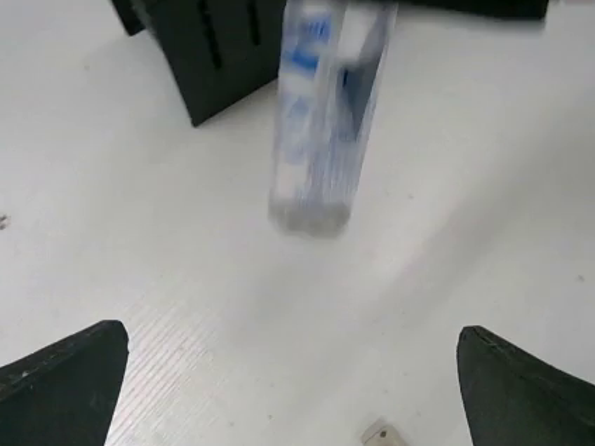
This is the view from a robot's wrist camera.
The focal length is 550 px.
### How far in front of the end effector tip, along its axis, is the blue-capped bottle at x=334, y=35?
About 0.051 m along the axis.

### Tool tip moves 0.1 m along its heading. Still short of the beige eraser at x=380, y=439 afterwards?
No

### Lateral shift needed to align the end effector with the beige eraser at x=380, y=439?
0.050 m right, more or less.

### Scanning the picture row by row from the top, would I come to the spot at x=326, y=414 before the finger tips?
No.

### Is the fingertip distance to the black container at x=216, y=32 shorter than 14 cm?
No

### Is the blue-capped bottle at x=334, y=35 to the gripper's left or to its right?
right

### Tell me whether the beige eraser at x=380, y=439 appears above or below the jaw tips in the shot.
In the shot, the beige eraser at x=380, y=439 is below the jaw tips.

